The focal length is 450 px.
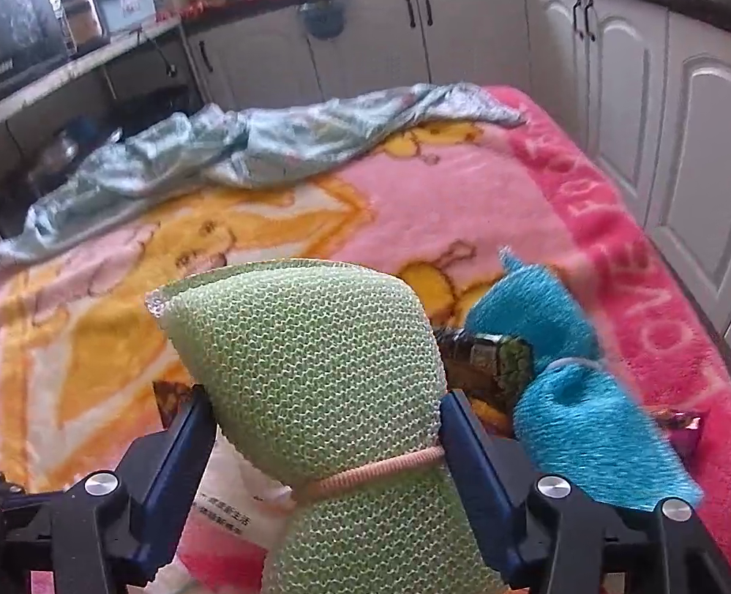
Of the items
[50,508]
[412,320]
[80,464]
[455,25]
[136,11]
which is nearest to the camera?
[50,508]

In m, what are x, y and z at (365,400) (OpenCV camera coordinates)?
(0.000, 0.026, 0.111)

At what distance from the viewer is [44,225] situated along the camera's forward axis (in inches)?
21.43

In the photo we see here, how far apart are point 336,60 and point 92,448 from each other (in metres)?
1.549

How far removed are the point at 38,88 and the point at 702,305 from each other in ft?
4.841

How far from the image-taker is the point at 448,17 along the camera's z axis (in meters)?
1.390

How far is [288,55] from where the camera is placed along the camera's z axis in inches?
57.01

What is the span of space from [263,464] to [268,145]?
0.487 meters

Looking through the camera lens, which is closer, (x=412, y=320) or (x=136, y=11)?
(x=412, y=320)

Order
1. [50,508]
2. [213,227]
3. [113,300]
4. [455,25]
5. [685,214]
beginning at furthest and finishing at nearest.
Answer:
[455,25], [685,214], [213,227], [113,300], [50,508]

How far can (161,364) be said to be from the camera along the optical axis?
0.322m

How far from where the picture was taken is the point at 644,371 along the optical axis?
0.816ft

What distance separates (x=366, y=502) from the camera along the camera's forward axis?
0.102 metres

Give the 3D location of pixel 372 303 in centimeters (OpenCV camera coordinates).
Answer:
(0.2, 0.2, 12.5)

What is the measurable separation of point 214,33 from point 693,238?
1.645m

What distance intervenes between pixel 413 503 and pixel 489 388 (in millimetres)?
122

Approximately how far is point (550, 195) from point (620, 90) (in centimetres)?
90.4

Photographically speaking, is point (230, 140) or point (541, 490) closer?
point (541, 490)

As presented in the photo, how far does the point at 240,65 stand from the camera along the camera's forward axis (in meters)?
1.463

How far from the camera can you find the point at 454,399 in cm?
11.3

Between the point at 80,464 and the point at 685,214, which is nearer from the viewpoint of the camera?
the point at 80,464

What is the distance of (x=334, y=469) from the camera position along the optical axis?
10.3cm

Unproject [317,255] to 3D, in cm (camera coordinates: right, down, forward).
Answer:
(-4.2, -3.6, 39.1)
